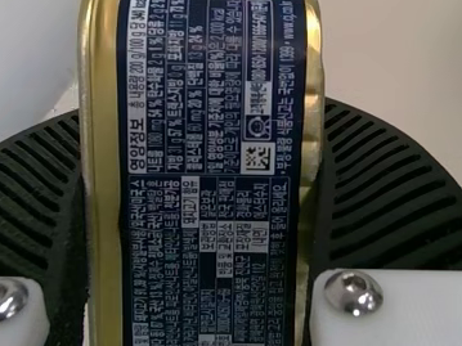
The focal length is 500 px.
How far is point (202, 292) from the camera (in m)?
0.10
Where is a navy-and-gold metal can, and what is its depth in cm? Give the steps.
Position in the image: (203, 95)
Edges: (84, 177), (317, 172)
Apparent span = √((317 - 84)² + (177 - 172)²) = 233 px
Real span ≈ 4.6 cm
Depth = focal length · real span / apparent span = 500 · 4.6 / 233 = 9.9 cm
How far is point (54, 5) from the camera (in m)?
0.53
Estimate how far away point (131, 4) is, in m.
0.10
